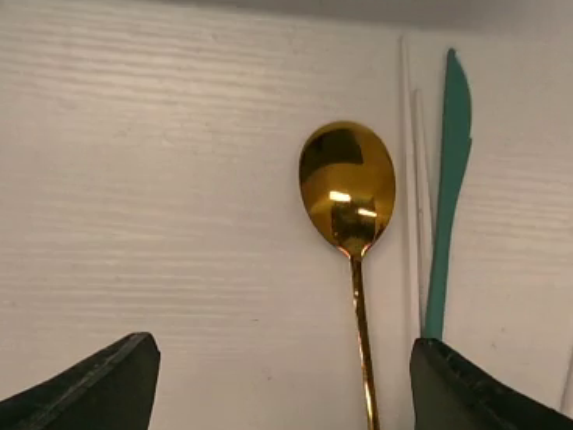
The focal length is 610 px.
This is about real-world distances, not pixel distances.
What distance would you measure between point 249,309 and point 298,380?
0.038 meters

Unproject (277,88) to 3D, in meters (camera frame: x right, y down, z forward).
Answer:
(-0.003, -0.052, 0.259)

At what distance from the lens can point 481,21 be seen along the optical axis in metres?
0.262

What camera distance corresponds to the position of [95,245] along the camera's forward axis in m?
0.257

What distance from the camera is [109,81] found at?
25.7cm

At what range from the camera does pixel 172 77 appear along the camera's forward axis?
0.258 meters

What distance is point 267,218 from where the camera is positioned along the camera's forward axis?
0.849 ft

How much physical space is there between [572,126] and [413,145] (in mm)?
70

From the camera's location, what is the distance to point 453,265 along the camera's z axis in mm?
261

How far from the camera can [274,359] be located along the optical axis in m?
0.258

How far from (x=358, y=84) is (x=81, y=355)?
16.4cm

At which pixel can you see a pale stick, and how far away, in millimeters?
(413,209), 260 millimeters

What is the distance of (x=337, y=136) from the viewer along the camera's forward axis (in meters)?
0.256

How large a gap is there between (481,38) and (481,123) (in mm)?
36

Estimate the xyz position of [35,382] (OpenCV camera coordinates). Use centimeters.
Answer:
(-10.7, 7.1, 25.5)
